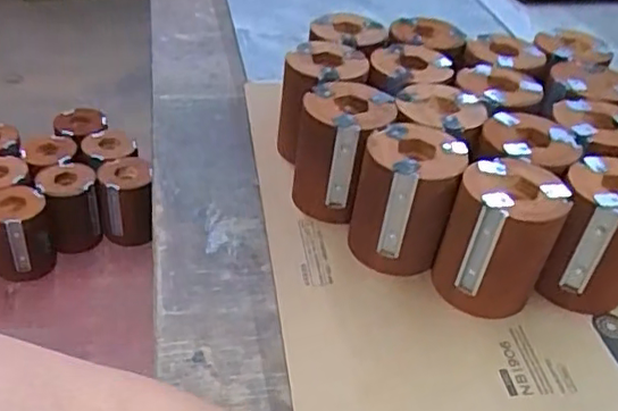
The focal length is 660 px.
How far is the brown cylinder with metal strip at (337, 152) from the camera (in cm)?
60.0
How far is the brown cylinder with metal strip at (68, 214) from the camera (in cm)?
90.3
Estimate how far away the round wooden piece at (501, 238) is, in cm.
51.9
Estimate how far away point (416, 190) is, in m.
0.51
